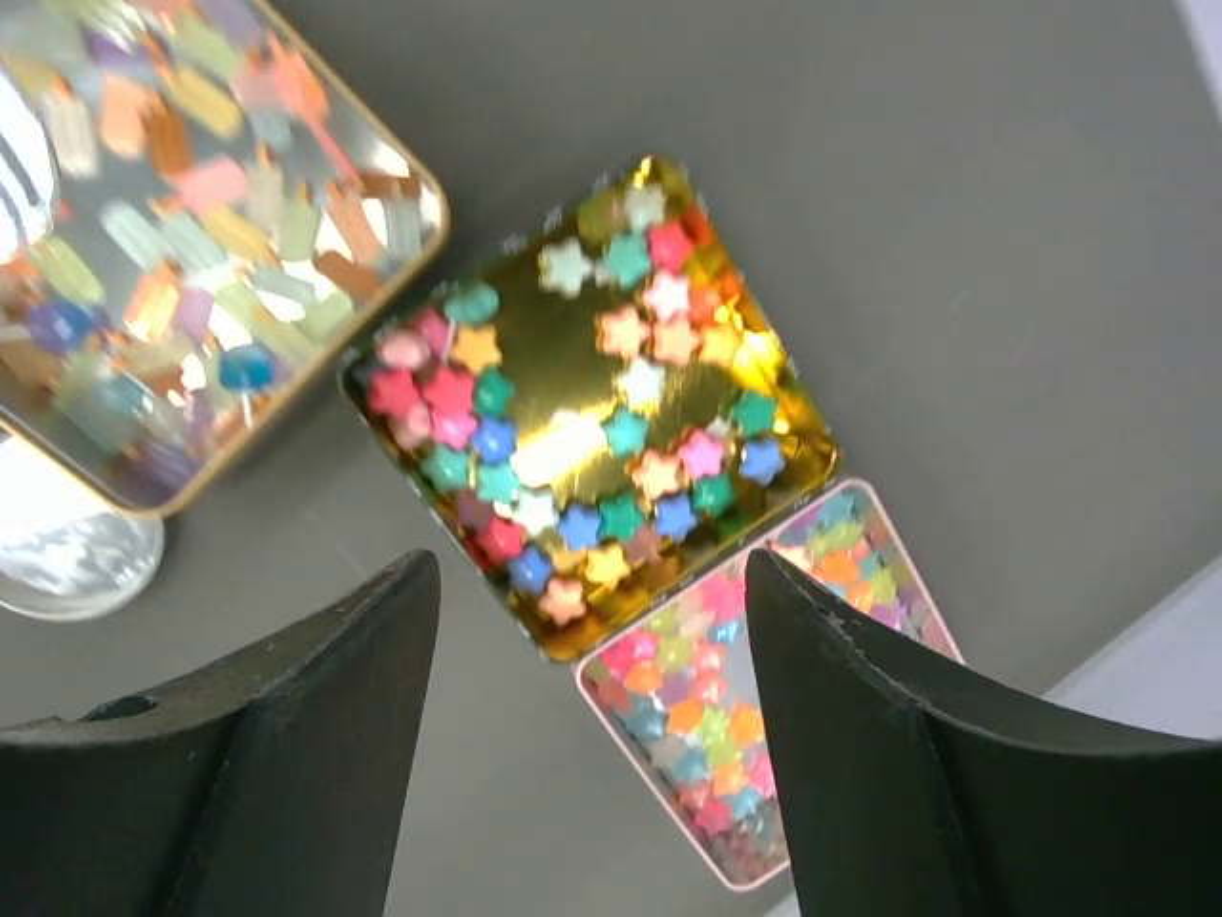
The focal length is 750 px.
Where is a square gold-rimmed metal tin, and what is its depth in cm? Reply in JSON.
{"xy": [592, 405], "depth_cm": 36.7}
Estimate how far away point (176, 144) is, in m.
0.312
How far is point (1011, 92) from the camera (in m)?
0.384
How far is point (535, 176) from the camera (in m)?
0.349
